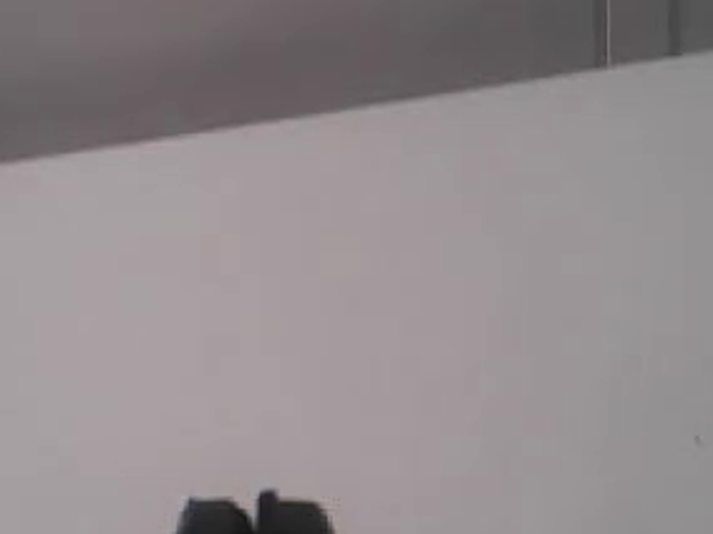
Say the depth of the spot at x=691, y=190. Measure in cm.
Close to 60.0 centimetres.
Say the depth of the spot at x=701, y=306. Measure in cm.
Close to 51.3 centimetres.
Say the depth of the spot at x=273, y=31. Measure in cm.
Close to 109.1 centimetres.
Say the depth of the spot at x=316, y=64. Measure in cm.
Close to 110.9 centimetres.
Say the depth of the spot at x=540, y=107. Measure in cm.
Close to 71.2 centimetres.
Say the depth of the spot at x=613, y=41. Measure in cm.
Close to 114.4 centimetres.
